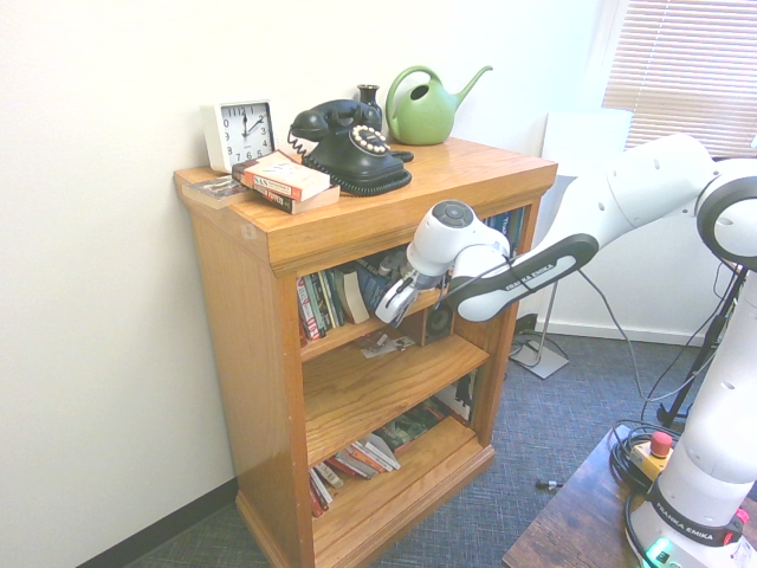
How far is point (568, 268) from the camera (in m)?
0.71
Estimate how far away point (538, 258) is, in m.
0.70
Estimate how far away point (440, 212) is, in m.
0.80
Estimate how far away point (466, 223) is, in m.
0.79
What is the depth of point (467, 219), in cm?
79.7
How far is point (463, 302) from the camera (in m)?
0.78
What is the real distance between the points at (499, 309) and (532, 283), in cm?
7.5
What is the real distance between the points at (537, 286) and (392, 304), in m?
0.28
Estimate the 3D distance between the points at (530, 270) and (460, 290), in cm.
11.9
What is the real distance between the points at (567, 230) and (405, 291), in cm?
32.7
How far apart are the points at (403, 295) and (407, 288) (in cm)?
1.9
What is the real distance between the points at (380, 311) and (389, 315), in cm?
2.3
